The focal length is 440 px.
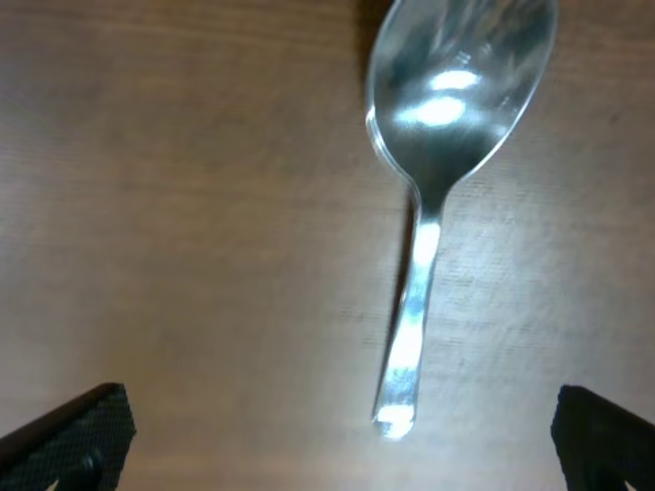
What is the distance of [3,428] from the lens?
0.707 feet

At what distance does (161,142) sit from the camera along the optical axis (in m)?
0.131

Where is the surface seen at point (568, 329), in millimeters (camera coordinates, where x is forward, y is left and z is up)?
(165, -91, -32)

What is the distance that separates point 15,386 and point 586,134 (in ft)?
0.797

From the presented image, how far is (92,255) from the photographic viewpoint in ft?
0.509

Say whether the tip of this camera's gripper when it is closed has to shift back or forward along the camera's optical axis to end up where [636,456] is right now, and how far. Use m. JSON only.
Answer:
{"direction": "back", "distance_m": 0.027}

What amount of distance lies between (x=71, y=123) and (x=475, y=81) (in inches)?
4.46

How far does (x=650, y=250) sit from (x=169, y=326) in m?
0.173

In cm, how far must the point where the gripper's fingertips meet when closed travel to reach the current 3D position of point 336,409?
10.9

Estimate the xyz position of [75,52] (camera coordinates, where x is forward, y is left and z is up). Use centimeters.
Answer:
(11.8, 6.7, 5.1)

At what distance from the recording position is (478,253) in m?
0.147

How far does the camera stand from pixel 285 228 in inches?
5.73

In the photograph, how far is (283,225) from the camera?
14.5 centimetres

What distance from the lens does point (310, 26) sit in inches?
4.41

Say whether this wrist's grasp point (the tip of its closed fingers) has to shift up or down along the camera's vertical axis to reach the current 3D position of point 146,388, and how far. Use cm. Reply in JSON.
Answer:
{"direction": "down", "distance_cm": 2.8}

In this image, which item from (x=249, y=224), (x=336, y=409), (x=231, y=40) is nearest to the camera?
(x=231, y=40)

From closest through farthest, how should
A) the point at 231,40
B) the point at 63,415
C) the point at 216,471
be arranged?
the point at 63,415 → the point at 231,40 → the point at 216,471

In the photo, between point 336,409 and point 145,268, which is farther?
point 336,409

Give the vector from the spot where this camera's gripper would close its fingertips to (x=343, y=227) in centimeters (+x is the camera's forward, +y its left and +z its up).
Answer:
(4.9, -0.3, 4.0)

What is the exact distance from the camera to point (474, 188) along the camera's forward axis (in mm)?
135

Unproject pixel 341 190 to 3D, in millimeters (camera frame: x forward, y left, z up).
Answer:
(137, -5, 17)

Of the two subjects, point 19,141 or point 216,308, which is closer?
point 19,141

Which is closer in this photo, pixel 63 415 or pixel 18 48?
pixel 63 415

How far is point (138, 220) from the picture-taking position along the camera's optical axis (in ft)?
0.481

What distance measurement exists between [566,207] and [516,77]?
49mm

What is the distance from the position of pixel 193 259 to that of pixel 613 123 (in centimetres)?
13.7

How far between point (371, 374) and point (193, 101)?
12.4 cm
